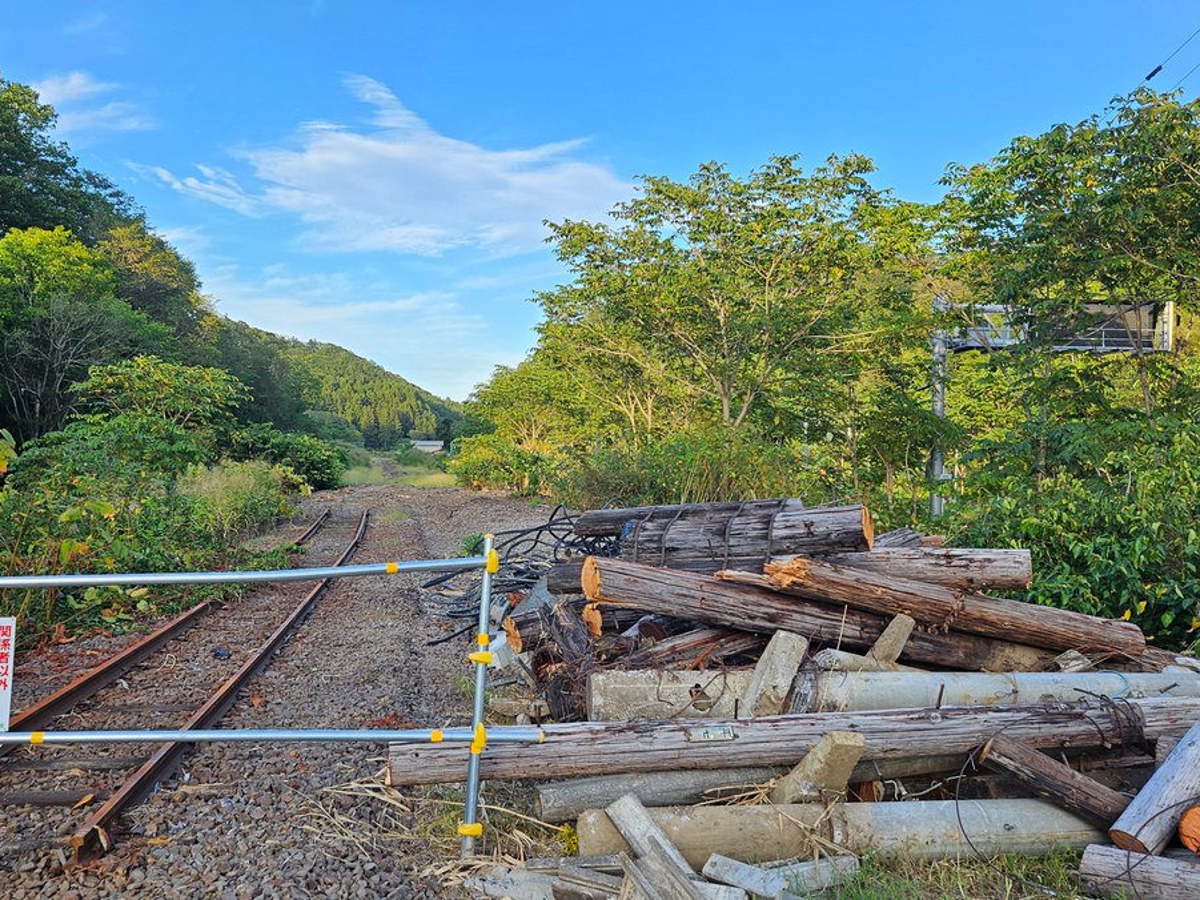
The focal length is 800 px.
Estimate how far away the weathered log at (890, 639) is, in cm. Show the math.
Endpoints: (908, 616), (879, 663)
Physical span: about 32.7 cm
Span in pixels = sqrt((908 - 879)^2 + (663 - 616)^2) = 55 px
Distance = focal length * physical span / span in pixels = 800 * 32.7 / 55 = 475.6 cm
